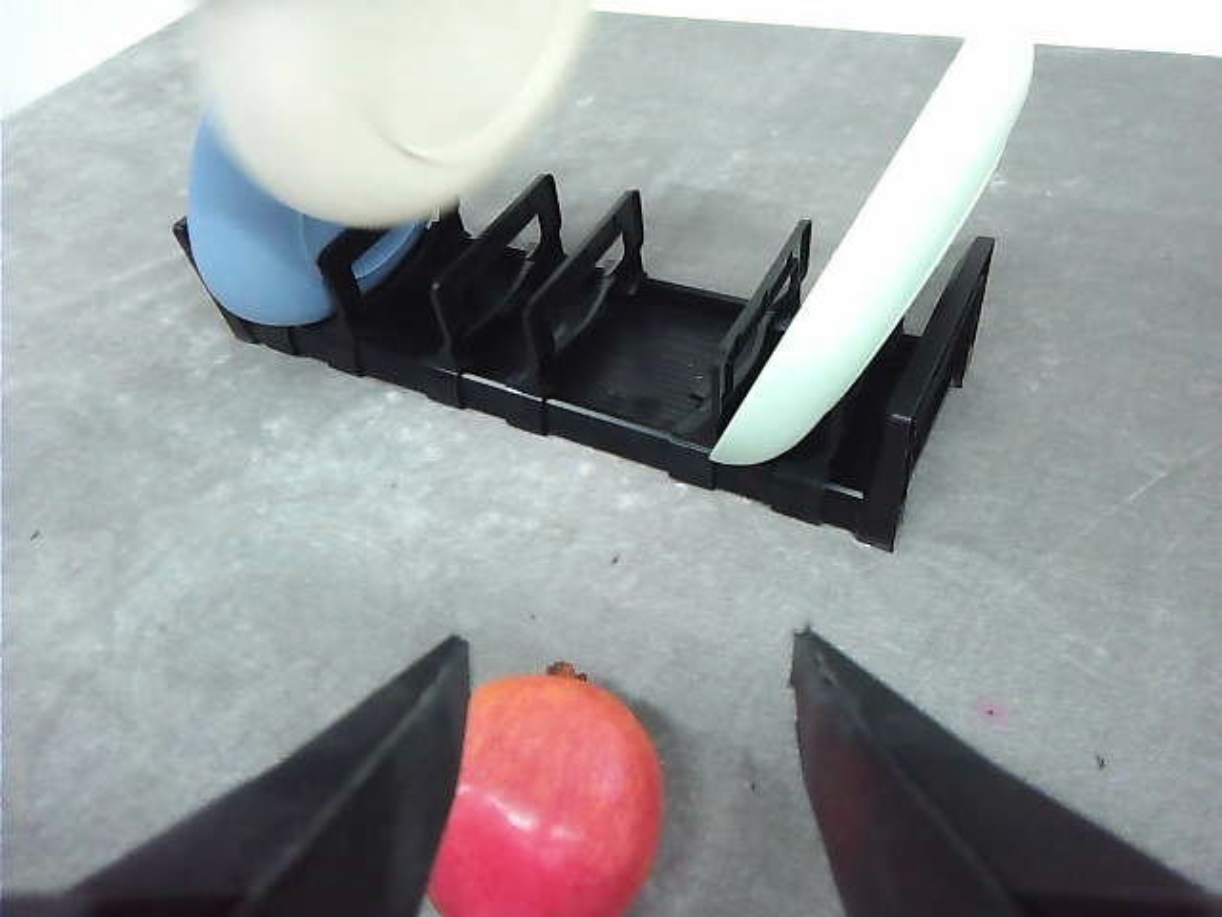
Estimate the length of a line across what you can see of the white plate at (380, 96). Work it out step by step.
Physical size: about 12.6 cm
Opposite edges: (207, 114), (539, 114)
Size in the image = 539 - 207 = 332 px
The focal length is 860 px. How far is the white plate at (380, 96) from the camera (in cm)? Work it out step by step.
Distance from the camera = focal length * physical size / size in the image = 860 * 12.6 / 332 = 32.6 cm
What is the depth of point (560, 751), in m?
0.250
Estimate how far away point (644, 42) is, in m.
0.706
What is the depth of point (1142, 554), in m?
0.345
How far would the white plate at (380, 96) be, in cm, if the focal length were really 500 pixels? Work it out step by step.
Distance from the camera = focal length * physical size / size in the image = 500 * 12.6 / 332 = 19.0 cm
